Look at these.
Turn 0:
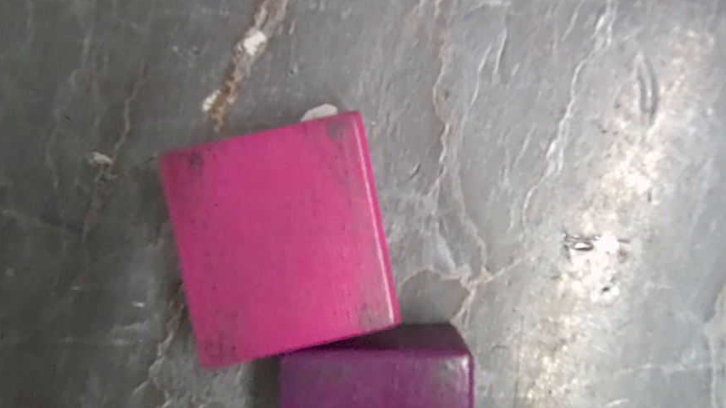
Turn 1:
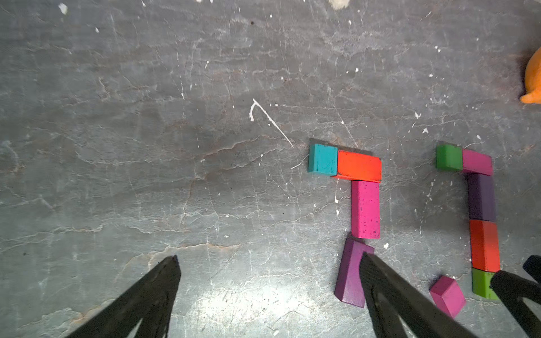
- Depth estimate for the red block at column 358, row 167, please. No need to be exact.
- 0.22 m
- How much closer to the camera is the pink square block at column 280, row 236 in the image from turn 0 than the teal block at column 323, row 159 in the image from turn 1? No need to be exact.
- 0.13 m
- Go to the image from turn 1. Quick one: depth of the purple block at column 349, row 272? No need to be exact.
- 0.20 m
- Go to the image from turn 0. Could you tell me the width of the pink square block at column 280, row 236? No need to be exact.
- 0.03 m
